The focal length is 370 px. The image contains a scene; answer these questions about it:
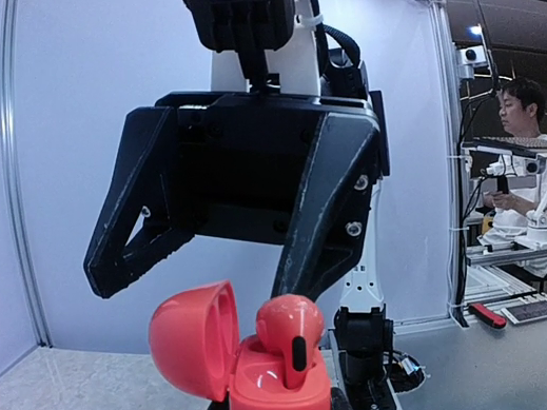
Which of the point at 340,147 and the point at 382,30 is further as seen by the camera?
the point at 382,30

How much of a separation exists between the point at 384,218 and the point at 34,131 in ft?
2.737

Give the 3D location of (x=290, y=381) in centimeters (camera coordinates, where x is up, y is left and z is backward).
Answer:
(-3.3, -0.3, -6.5)

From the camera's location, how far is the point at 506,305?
759mm

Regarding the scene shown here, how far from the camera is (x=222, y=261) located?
0.779 meters

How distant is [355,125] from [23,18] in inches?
39.66

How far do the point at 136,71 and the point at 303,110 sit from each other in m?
0.716

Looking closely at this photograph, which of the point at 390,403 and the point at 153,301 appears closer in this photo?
the point at 390,403

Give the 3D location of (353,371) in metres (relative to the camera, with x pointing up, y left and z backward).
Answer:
(-0.266, -0.129, -0.547)

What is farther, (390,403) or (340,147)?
(390,403)

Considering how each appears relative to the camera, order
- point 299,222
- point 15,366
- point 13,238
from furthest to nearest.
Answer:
point 13,238 > point 15,366 > point 299,222

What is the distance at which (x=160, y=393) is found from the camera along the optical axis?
22.70 inches

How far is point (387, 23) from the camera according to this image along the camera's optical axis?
27.62 inches

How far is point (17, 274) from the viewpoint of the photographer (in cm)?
76.9

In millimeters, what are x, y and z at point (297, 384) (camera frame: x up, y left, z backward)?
(-34, -5, -65)

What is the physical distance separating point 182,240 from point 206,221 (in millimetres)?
15

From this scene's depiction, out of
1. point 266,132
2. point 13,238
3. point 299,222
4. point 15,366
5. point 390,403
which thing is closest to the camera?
point 299,222

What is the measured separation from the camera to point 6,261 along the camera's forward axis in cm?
73.4

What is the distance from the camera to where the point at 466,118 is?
69.9cm

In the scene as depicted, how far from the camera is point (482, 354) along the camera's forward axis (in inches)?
22.84

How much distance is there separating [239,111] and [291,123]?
22 millimetres

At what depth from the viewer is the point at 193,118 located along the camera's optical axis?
6.16 inches

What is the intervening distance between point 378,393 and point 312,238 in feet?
1.710
